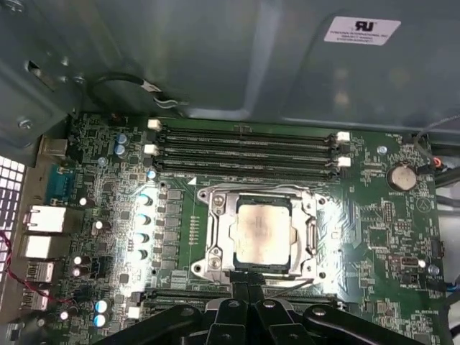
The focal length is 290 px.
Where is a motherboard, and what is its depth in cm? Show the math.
Pixel: (187, 203)
Opposite edges: (77, 229), (438, 229)
Span in pixels = 438 − 77 = 361 px
Physical span ≈ 28.6 cm
Depth = focal length × physical span / span in pixels = 290 × 28.6 / 361 = 23.0 cm
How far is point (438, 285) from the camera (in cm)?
21.6
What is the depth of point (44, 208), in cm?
19.1
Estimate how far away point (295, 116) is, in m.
0.231
